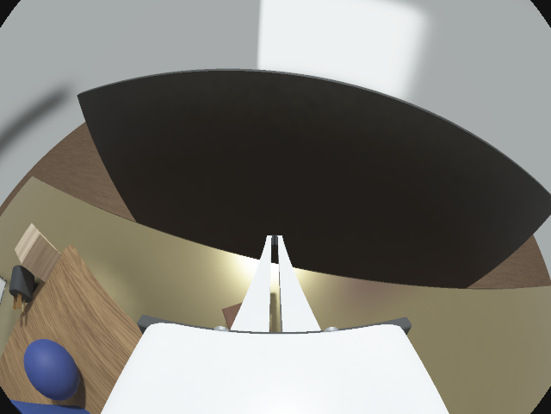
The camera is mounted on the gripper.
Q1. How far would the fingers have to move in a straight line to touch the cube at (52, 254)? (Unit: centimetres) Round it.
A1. 27

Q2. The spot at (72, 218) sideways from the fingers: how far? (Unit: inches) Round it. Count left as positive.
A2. +11

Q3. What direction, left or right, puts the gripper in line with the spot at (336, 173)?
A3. right

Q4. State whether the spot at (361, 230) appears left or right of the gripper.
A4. right

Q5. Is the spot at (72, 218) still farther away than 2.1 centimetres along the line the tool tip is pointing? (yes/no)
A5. Yes

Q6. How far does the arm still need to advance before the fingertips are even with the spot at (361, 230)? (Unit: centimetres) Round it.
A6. 31

